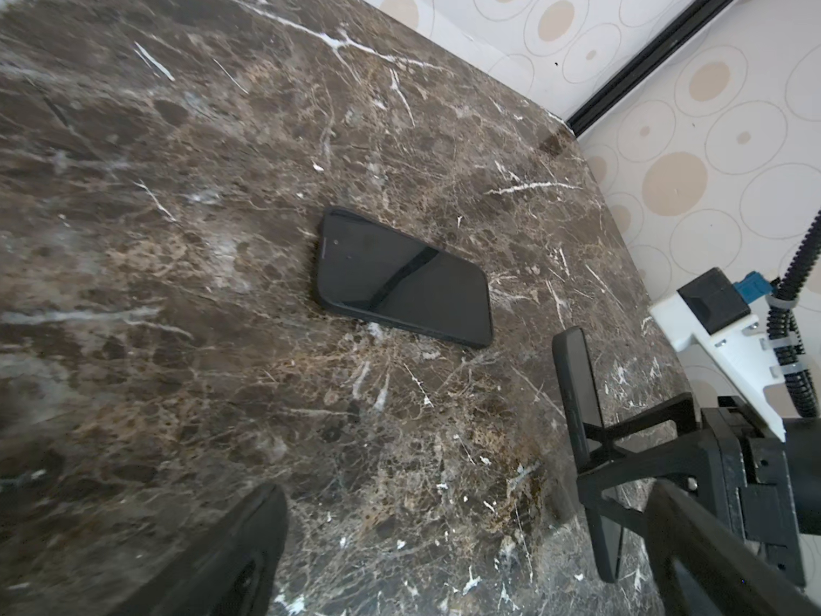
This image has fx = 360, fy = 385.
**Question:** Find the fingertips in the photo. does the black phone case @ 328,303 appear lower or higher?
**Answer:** In the photo, the black phone case @ 328,303 appears higher than the fingertips.

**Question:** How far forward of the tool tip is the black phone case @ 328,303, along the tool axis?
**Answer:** Approx. 13.5 centimeters.

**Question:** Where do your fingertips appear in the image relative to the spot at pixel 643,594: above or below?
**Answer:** In the image, the fingertips are above the spot at pixel 643,594.

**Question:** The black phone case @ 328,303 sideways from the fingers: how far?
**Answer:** Roughly 7.9 centimeters to the left for the black phone case @ 328,303.

